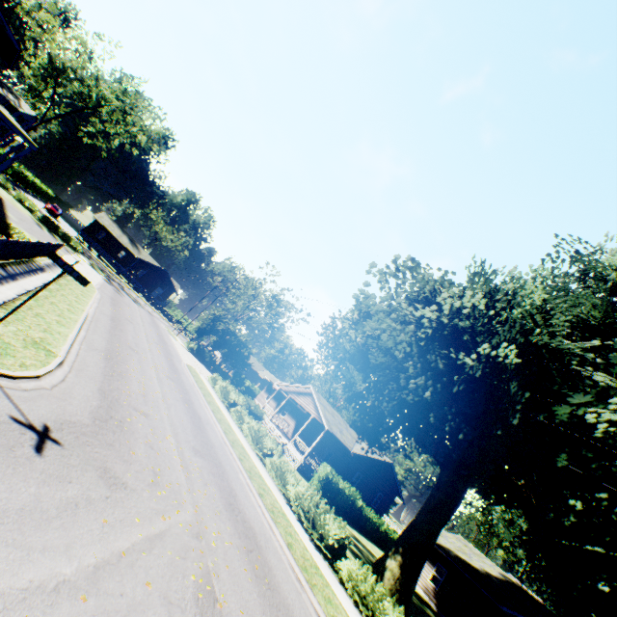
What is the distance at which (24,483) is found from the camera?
4.71 meters

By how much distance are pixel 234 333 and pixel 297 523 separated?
1304 inches

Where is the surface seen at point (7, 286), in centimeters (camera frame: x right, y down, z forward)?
(-1007, -73, 1031)

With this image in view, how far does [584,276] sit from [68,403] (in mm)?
25388

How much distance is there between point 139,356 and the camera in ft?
56.0

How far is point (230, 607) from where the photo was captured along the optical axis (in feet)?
19.8

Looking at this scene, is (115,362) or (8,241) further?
(115,362)

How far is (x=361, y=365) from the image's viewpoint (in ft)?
68.7

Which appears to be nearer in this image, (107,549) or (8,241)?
(107,549)

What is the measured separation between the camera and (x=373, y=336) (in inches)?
816

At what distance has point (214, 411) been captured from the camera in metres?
20.2

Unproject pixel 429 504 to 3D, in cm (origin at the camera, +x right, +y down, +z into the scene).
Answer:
(650, 1053, 1656)

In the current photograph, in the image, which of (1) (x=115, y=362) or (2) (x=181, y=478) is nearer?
(2) (x=181, y=478)

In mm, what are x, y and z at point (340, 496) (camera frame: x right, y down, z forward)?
(2710, 15737, 25891)

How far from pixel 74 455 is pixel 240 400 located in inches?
810

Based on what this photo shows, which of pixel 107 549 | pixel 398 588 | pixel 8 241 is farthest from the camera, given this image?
pixel 398 588

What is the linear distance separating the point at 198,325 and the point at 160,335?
11.0 m

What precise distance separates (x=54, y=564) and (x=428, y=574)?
104 ft

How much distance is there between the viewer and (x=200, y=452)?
39.2 ft

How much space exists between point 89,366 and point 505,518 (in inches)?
1887

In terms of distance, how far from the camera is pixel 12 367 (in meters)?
6.75

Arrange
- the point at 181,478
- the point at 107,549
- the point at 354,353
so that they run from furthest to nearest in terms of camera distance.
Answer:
the point at 354,353, the point at 181,478, the point at 107,549

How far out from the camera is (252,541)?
915 centimetres
